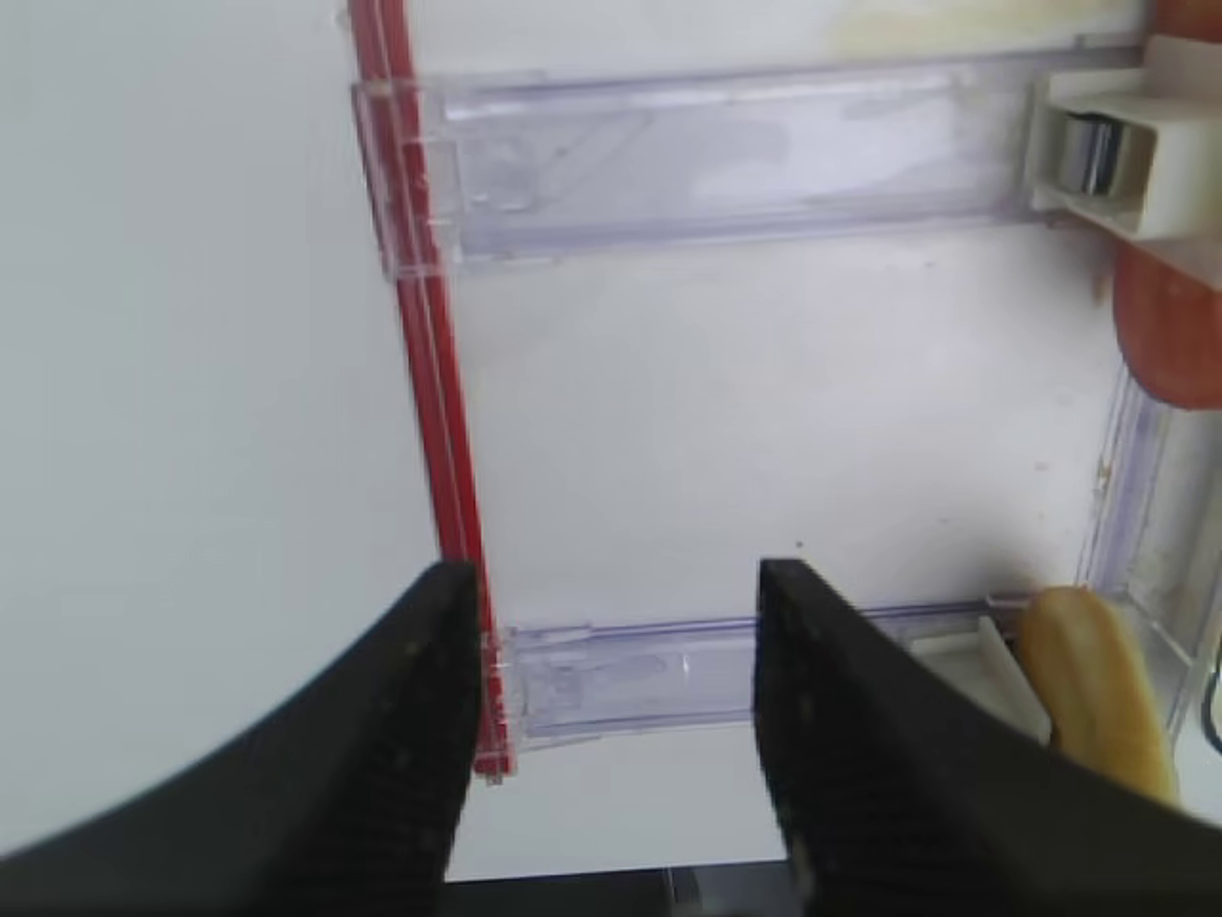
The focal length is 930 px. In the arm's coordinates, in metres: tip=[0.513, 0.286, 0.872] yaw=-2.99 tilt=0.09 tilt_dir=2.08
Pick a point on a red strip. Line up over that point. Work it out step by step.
Red strip: at (430, 365)
Going straight down, the gripper lands at: (599, 341)
Offset right in the picture: about -0.038 m
Offset up in the picture: about -0.005 m
Picture right, in the arm's axes = (cos(yaw), sin(yaw)) = (cos(-2.99), sin(-2.99)) = (-0.989, -0.151)
Picture up, in the arm's axes = (-sin(yaw), cos(yaw)) = (0.151, -0.989)
Move = offset right * picture right + offset up * picture up = -0.038 * (-0.989, -0.151) + (-0.005) * (0.151, -0.989) = (0.037, 0.011) m
Target = tip + move = (0.513, 0.286) + (0.037, 0.011) = (0.550, 0.297) m
Length of the move = sqrt(0.037^2 + 0.011^2) = 0.039 m
Already lined up (within 0.02 m)? 0.039 >= 0.02, so no
